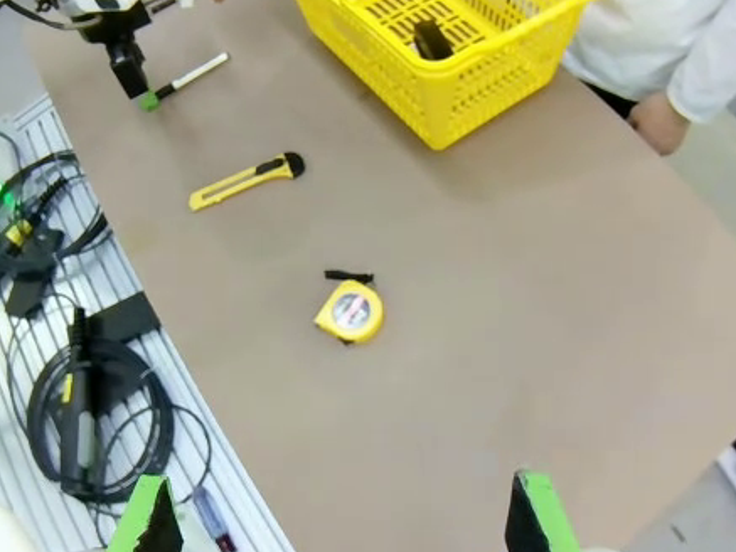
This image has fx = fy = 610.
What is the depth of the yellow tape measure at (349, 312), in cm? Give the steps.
Actual span ≈ 7.1 cm
Opposite edges: (346, 342), (354, 275)
Span in pixels = sqrt((354 - 346)^2 + (342 - 275)^2) = 67 px
Depth = focal length * actual span / span in pixels = 610 * 7.1 / 67 = 64.6 cm
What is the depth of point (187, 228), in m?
0.709
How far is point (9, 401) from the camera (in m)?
0.824
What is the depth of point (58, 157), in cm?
95.5
